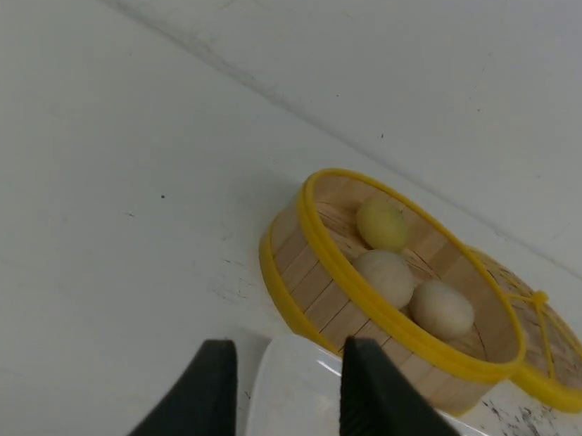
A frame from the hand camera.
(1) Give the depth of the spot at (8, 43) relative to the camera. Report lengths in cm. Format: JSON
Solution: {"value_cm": 52.9}
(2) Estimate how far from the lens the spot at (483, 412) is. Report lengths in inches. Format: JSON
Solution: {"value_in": 21.4}
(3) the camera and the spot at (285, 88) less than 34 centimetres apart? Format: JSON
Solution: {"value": false}
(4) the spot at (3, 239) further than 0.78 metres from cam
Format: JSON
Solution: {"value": false}
